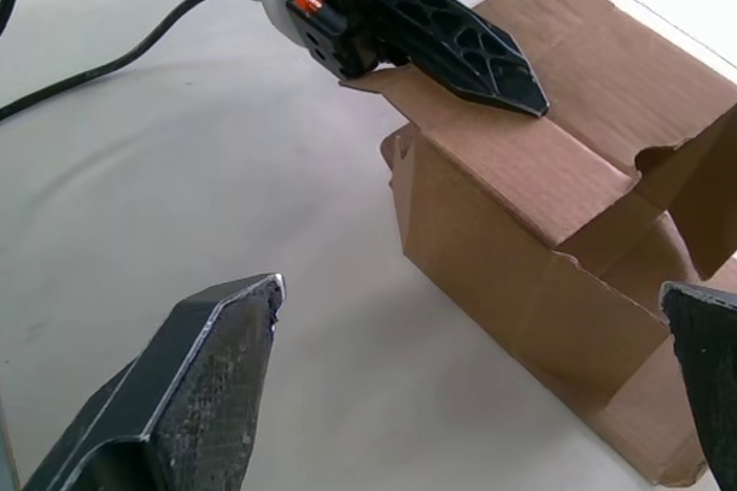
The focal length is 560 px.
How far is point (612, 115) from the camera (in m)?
0.178
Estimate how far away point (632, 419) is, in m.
0.202
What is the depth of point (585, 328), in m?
0.178
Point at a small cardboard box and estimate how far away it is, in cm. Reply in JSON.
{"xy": [554, 222], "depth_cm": 15.6}
